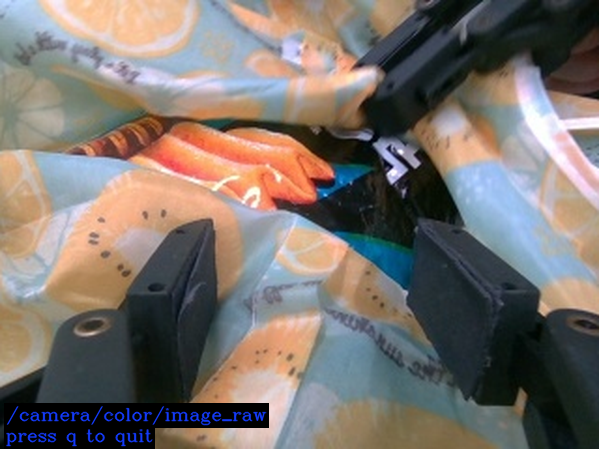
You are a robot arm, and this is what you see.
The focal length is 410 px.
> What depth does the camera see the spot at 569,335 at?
2.6 inches.
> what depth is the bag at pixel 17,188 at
4.4 inches.
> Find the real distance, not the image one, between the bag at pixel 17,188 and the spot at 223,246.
2.6 inches.
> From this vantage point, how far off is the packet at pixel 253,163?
5.3 inches.
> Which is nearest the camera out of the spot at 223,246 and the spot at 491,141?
The spot at 223,246.
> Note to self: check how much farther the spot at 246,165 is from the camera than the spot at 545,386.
2.6 inches.
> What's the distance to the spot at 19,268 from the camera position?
3.7 inches.
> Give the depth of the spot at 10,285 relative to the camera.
3.5 inches.
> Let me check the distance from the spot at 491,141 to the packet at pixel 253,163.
3.4 inches.
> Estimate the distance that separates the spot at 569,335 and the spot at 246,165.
3.8 inches.
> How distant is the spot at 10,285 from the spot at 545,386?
4.3 inches.
